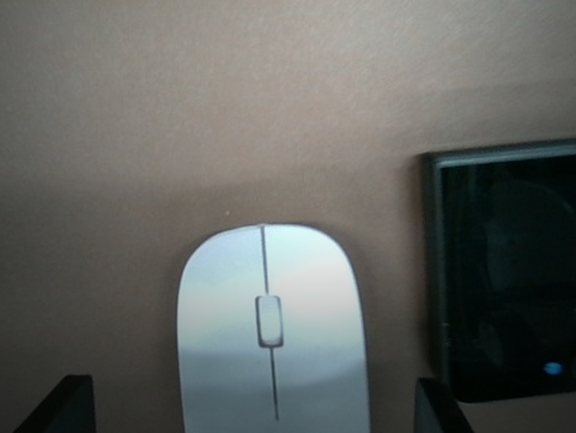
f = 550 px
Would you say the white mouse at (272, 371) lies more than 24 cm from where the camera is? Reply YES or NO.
NO
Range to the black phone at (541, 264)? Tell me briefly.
17.3 cm or so.
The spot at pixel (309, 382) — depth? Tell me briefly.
16.3 cm or so.
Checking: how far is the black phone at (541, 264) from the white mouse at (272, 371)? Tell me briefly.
~9.1 cm
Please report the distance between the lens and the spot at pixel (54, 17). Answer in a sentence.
I'd say 16.6 cm.
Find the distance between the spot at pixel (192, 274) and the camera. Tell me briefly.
16.5 cm from the camera.
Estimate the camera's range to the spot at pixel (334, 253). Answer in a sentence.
Its depth is about 16.5 cm.
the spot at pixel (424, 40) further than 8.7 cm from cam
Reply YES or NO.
YES
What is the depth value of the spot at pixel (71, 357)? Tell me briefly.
Roughly 18.5 cm from the viewpoint.
